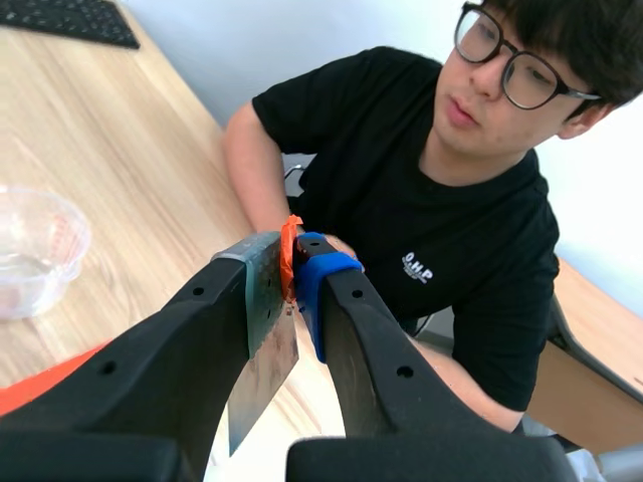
Q1. Estimate how far from the lens the spot at pixel (94,301) is. (Unit: centimetres)
A1. roughly 39.4 cm

Q2. Between the spot at pixel (53,91) and the spot at pixel (72,41), what's closest to the camera?
A2. the spot at pixel (53,91)

Q3. Depth reading at the spot at pixel (153,138), in centimetres?
A3. roughly 58.9 cm

Q4. is the spot at pixel (250,58) more distant from the lens than the spot at pixel (489,186)
A4. yep

Q5. Estimate the distance from the camera to the spot at pixel (429,303). (Unit: centimetres)
A5. roughly 63.8 cm

